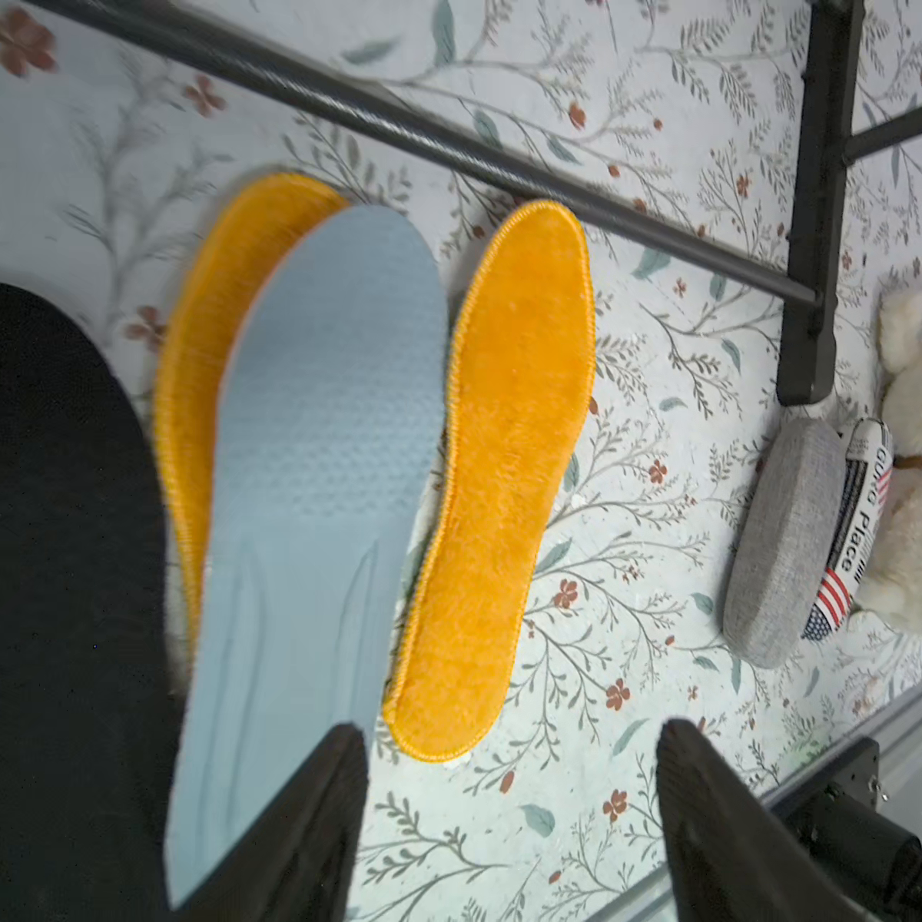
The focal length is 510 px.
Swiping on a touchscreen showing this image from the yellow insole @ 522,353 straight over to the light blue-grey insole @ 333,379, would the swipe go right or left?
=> left
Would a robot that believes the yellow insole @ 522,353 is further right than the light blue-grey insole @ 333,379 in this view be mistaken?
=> no
